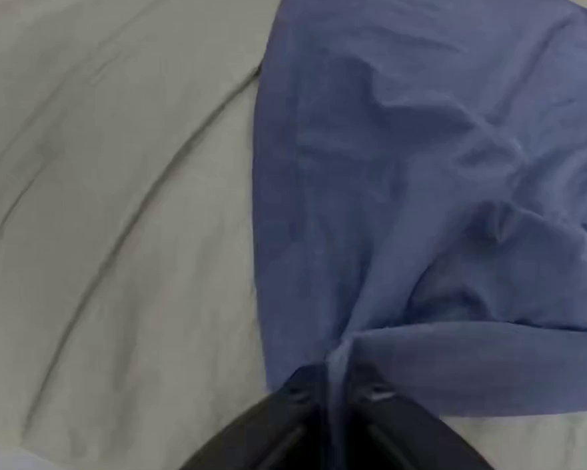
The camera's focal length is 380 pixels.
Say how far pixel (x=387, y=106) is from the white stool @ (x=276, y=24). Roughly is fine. No white stool in this image
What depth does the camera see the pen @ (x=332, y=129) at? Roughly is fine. Not visible
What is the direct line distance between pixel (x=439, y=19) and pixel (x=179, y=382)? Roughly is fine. About 28 cm
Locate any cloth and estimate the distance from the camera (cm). (x=489, y=150), 18 cm
